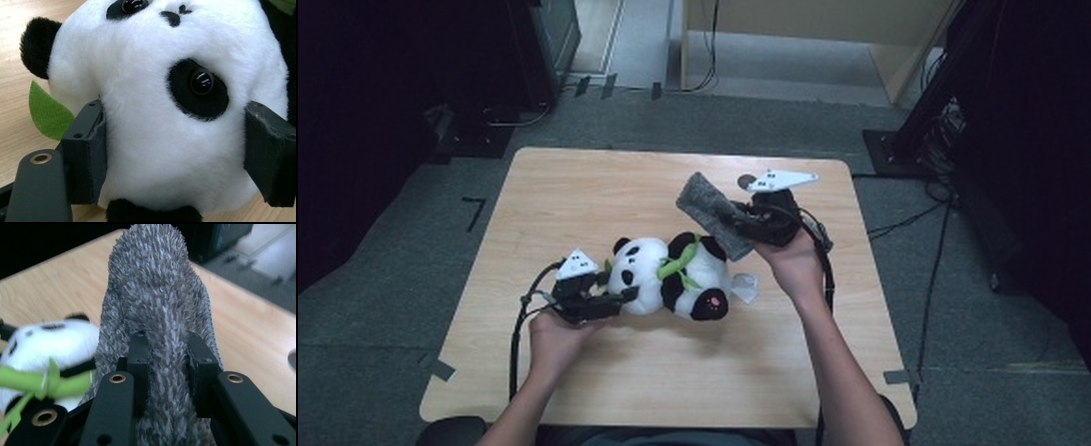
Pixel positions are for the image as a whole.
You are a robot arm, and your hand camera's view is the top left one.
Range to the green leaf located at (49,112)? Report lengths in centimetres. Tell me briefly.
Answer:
From the lens, the green leaf located at (49,112) is about 12.7 cm away.
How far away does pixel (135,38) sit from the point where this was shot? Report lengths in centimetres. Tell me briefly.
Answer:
Pixel (135,38) lies at roughly 9.1 cm from the camera.
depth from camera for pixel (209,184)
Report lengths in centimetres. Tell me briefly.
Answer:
In camera coordinates, pixel (209,184) has a depth of 9.5 cm.
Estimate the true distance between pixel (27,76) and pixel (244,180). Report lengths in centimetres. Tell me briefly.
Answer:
Taking depth into account, pixel (27,76) and pixel (244,180) are 16.8 cm apart.
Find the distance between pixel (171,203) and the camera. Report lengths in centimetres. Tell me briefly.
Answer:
The distance from the camera to pixel (171,203) is 9.5 cm.
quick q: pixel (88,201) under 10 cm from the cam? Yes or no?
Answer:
Yes
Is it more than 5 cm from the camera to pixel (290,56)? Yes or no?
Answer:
Yes
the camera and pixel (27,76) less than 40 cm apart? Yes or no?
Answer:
Yes
